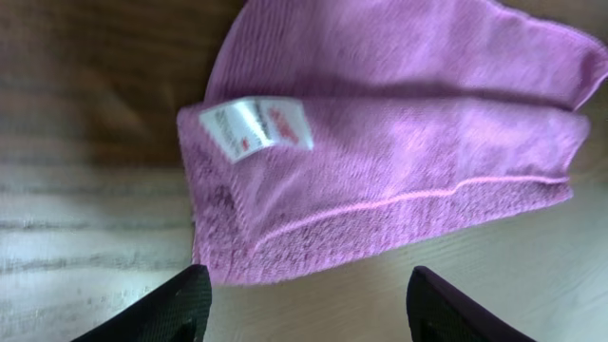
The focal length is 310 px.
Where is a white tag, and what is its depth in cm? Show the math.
Location: (252, 123)
Edge pixels: (210, 134), (305, 119)
Size in the image = sqrt((305 - 210)^2 + (134 - 119)^2) = 96 px
True size: about 3.7 cm
Distance from the camera = focal length * true size / size in the image = 310 * 3.7 / 96 = 11.9 cm
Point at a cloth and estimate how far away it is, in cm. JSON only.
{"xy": [442, 85], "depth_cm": 17.6}
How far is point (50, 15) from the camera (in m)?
0.09
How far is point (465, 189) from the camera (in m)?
0.21
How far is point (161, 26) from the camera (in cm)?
10.6
